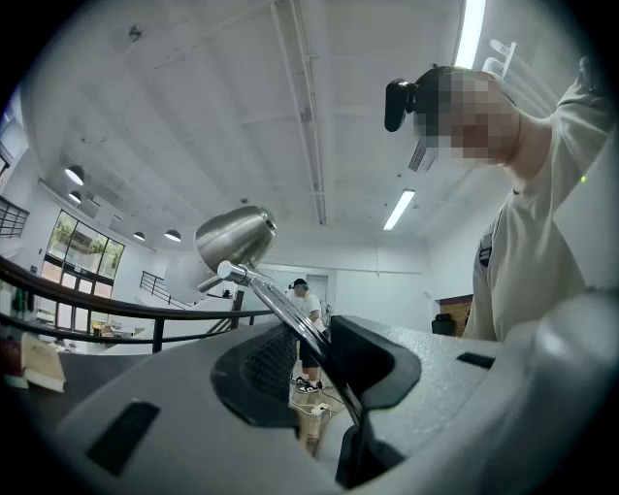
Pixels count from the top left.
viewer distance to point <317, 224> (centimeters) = 438.2
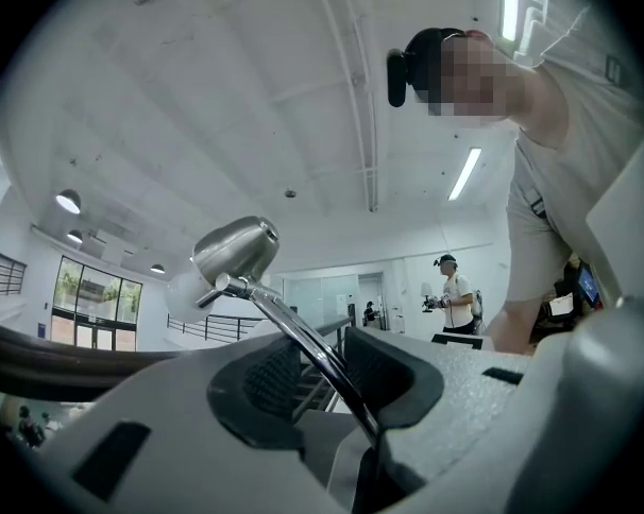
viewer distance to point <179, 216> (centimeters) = 375.4
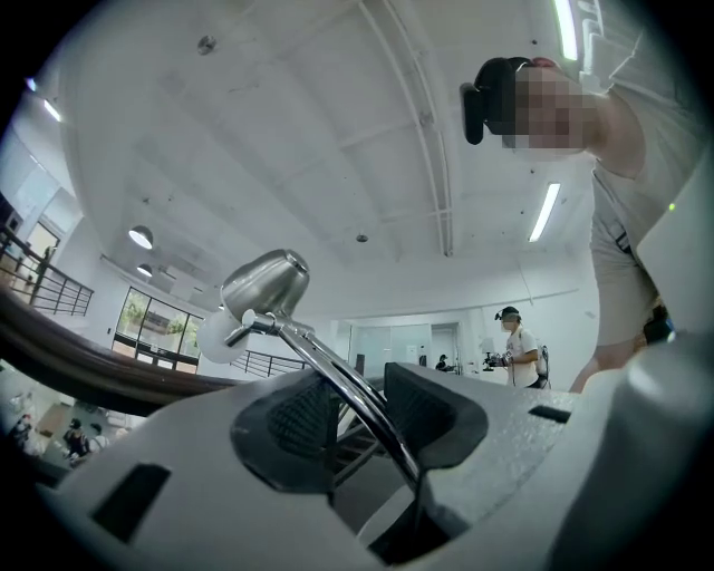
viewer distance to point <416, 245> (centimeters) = 395.3
